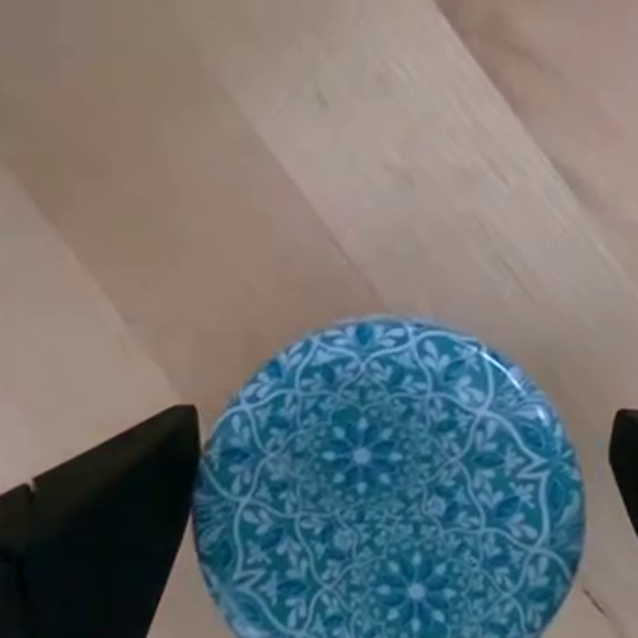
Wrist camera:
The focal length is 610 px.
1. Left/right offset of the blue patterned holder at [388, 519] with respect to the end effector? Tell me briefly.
Best guess: 0.5 centimetres left.
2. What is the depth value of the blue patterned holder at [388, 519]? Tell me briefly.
Its depth is about 9.4 centimetres.
